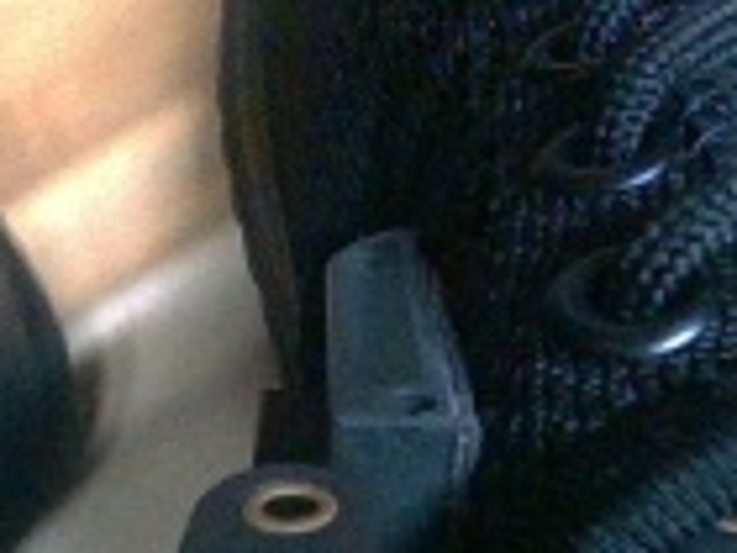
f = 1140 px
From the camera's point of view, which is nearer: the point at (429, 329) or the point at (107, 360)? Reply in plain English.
The nearer to the camera, of the point at (429, 329) and the point at (107, 360), is the point at (429, 329).
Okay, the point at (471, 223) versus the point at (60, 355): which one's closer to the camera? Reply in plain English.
Looking at the point at (471, 223) and the point at (60, 355), what sits nearer the lens is the point at (471, 223).
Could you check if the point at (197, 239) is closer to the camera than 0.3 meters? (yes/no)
yes
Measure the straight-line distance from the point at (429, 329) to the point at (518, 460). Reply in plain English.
The segment joining the point at (429, 329) and the point at (518, 460) has a length of 0.015 meters.
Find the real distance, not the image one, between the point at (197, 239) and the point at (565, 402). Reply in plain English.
Going straight from the point at (197, 239) to the point at (565, 402) covers 0.120 meters.
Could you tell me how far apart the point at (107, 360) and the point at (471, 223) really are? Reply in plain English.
The estimated distance from the point at (471, 223) to the point at (107, 360) is 0.104 meters.
